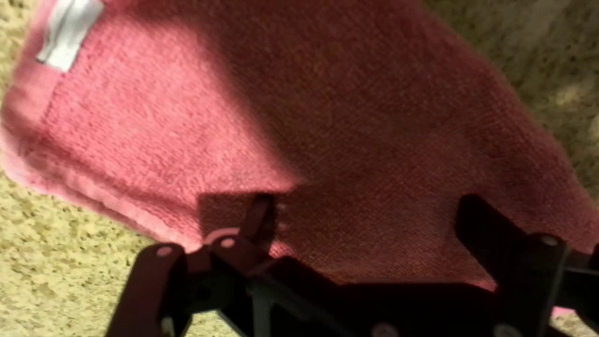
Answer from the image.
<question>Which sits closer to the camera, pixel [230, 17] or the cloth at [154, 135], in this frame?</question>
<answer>Out of pixel [230, 17] and the cloth at [154, 135], closest to the camera is pixel [230, 17].</answer>
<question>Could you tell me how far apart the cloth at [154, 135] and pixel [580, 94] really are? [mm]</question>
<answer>In the real scene, the cloth at [154, 135] and pixel [580, 94] are separated by 165 mm, point to point.</answer>
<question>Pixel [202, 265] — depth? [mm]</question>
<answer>In camera coordinates, pixel [202, 265] has a depth of 110 mm.</answer>
